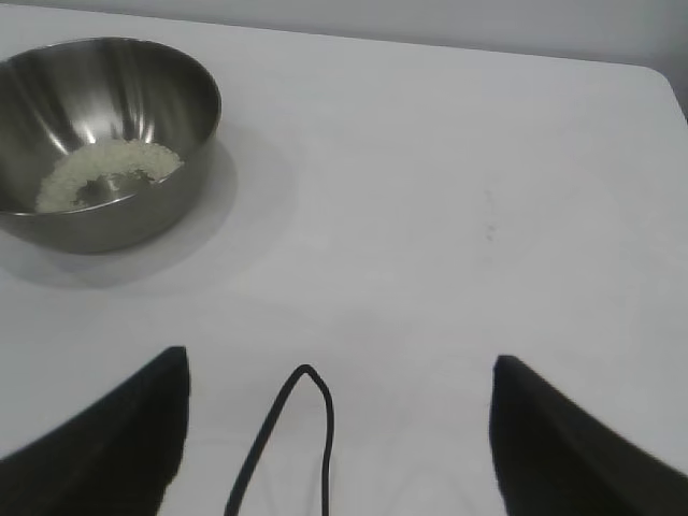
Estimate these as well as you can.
Estimate how far from the lens the surface at (359, 86) is. Report lengths in inches. Leave out the unit.
23.8
How much distance separates the camera from the bowl near (101, 141) (inches)? Leave out the unit.
19.1
Could you estimate how far the surface at (374, 307) is from the camera (inches)? Leave out the unit.
15.7
Estimate depth: the surface at (310, 52). Report lengths in inches. Leave out the unit.
25.9
Verify: the surface at (19, 242) has smaller depth from the camera than the surface at (66, 372).
Nope
what depth is the surface at (119, 88) at
Report lengths in inches. Leave out the unit.
18.9
